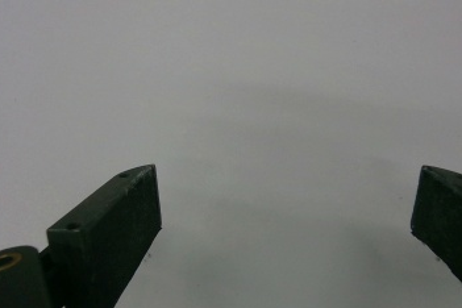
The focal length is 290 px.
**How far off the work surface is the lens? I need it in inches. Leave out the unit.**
4.5

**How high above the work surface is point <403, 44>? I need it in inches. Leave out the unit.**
0.0

